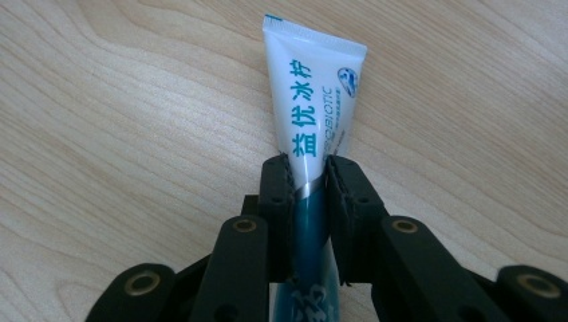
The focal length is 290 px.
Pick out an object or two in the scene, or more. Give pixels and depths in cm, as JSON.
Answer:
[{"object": "white toothpaste tube", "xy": [312, 101], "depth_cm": 9.2}]

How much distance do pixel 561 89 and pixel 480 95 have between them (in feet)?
0.137

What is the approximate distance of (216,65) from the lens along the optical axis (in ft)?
0.438

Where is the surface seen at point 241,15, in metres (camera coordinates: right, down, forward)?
(-0.020, -0.070, 0.139)

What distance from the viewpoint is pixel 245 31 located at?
0.138 meters

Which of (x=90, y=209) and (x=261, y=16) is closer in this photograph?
(x=90, y=209)

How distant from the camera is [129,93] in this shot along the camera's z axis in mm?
129

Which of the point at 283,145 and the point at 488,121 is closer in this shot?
the point at 283,145

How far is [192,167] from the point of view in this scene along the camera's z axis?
0.124 metres

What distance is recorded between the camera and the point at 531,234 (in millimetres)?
126

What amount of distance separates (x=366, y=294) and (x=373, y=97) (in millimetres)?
85

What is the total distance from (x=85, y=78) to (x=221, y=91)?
0.061 meters

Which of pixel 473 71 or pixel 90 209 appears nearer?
pixel 90 209

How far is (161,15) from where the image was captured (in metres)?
0.137

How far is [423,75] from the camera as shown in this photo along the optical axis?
0.452 ft

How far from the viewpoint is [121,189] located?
0.121 metres

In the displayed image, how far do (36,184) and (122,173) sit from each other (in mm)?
35

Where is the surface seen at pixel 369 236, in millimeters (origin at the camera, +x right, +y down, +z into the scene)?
(22, 20, 75)
